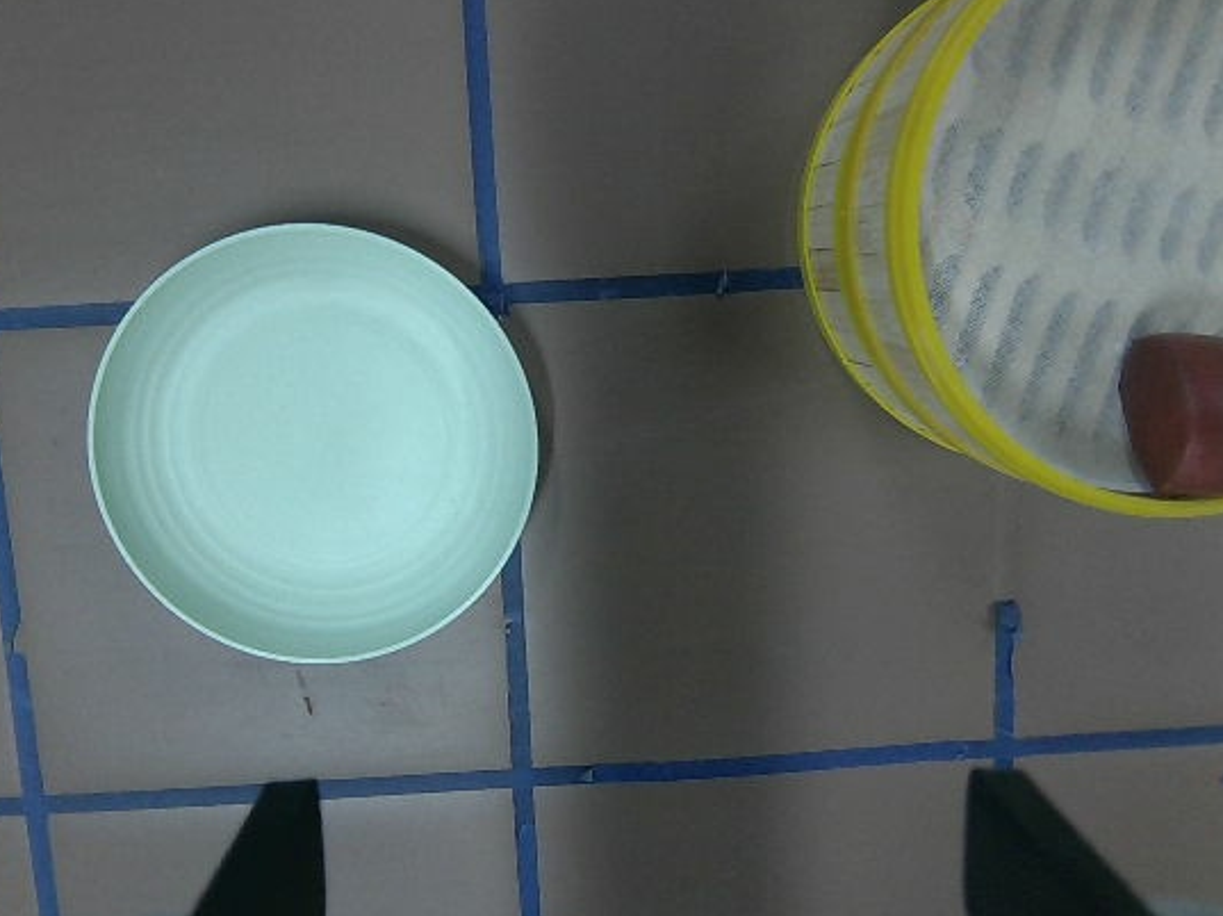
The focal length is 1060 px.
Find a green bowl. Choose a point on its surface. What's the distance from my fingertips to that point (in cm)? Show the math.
Where the fingertips would meet: pixel (636, 806), depth ≈ 16.0 cm
Green bowl: pixel (313, 436), depth ≈ 49.5 cm
Forward = object depth − fingertip depth = 49.5 − 16.0 = 33.5 cm
Right of the fingertips ≈ -12.6 cm
Down from the fingertips ≈ -5.4 cm
Straight-line distance = √(forward² + right² + down²) = √(33.5² + (-12.6)² + (-5.4)²) = 36.2 cm
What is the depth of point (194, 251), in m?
0.485
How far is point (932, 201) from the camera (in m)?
0.403
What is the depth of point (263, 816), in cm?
13.5
